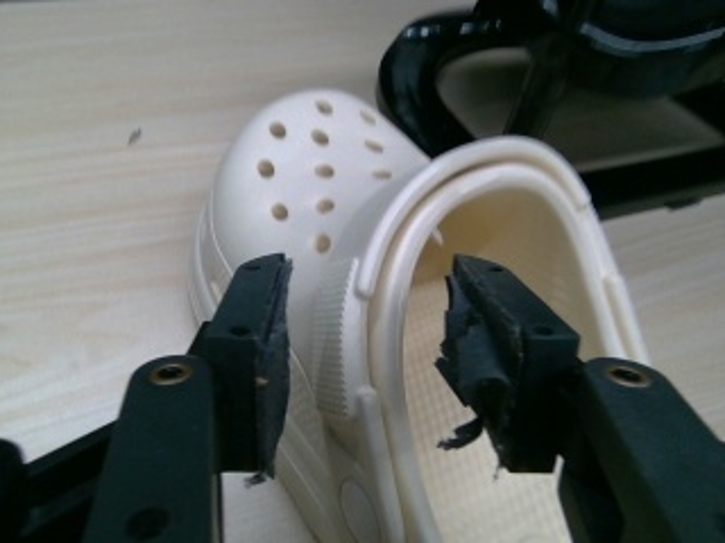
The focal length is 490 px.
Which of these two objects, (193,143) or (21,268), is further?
(193,143)

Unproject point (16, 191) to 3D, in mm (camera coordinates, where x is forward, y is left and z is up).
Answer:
(245, 182, 42)

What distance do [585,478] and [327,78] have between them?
33.5cm

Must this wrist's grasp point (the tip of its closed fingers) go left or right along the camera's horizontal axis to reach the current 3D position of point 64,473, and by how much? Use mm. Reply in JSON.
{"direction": "left", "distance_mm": 39}

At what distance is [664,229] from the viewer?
284 millimetres

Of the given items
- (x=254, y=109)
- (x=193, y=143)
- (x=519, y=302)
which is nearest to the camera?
(x=519, y=302)

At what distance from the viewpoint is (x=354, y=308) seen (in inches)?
3.60

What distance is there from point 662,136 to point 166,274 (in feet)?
1.101

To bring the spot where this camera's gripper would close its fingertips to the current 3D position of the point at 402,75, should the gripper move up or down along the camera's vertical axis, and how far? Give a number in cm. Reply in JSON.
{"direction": "up", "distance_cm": 14.1}

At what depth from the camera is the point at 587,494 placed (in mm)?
69

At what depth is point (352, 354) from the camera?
9.0cm

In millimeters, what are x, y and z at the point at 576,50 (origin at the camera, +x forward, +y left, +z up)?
(182, -77, 80)

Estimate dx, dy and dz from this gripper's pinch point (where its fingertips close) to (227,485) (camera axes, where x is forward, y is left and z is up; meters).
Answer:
(0.053, 0.048, -0.066)

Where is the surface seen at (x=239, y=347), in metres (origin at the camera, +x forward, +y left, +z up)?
(0.071, 0.018, -0.011)

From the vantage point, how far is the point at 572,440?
73 millimetres

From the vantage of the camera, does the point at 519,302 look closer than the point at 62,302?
Yes

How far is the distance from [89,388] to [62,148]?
0.162 meters

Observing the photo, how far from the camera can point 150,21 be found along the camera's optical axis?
1.265ft

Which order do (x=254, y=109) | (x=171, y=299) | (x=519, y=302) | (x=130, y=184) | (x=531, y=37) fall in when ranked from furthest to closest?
(x=254, y=109) → (x=130, y=184) → (x=171, y=299) → (x=531, y=37) → (x=519, y=302)

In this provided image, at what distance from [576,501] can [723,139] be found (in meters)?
0.379

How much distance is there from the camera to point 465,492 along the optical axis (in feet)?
0.577

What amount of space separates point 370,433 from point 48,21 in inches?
17.26

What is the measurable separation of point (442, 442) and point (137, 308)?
0.138 m

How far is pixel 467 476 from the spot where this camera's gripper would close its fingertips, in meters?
0.100

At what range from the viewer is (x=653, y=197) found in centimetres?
28.8

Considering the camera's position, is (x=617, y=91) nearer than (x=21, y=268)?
Yes

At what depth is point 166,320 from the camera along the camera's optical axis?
0.677 feet
